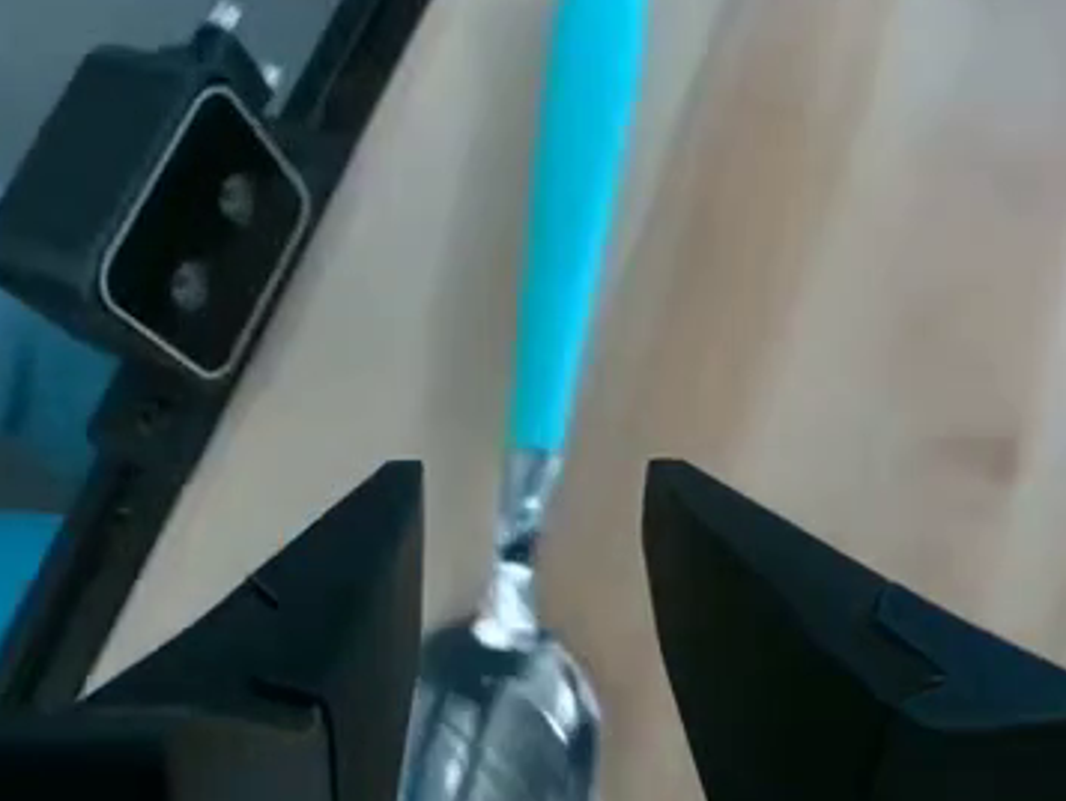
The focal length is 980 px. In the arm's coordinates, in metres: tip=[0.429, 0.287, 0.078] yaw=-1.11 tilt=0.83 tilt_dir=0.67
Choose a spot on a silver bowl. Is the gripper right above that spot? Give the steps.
Silver bowl: pixel (500, 709)
Going straight down, the gripper lands at: (611, 620)
Offset right in the picture ≈ -0.018 m
Offset up in the picture ≈ -0.016 m
Picture right, in the arm's axes = (cos(yaw), sin(yaw)) = (cos(-1.11), sin(-1.11)) = (0.445, -0.896)
Picture up, in the arm's axes = (-sin(yaw), cos(yaw)) = (0.896, 0.445)
Move = offset right × picture right + offset up × picture up = -0.018 × (0.445, -0.896) + (-0.016) × (0.896, 0.445) = (-0.022, 0.009) m
New position = tip + move = (0.429, 0.287) + (-0.022, 0.009) = (0.407, 0.296) m
Distance to move = √((-0.022)² + 0.009²) = 0.024 m
Lined up (within 0.02 m)? 0.024 ≥ 0.02, so no
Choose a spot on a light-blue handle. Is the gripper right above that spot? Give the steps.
Light-blue handle: pixel (577, 171)
Going straight down, the gripper lands at: (611, 620)
Offset right in the picture ≈ 0.000 m
Offset up in the picture ≈ 0.084 m
Picture right, in the arm's axes = (cos(yaw), sin(yaw)) = (cos(-1.11), sin(-1.11)) = (0.445, -0.896)
Picture up, in the arm's axes = (-sin(yaw), cos(yaw)) = (0.896, 0.445)
Move = offset right × picture right + offset up × picture up = 0.000 × (0.445, -0.896) + 0.084 × (0.896, 0.445) = (0.075, 0.037) m
New position = tip + move = (0.429, 0.287) + (0.075, 0.037) = (0.504, 0.324) m
Distance to move = √(0.075² + 0.037²) = 0.084 m
Lined up (within 0.02 m)? 0.084 ≥ 0.02, so no
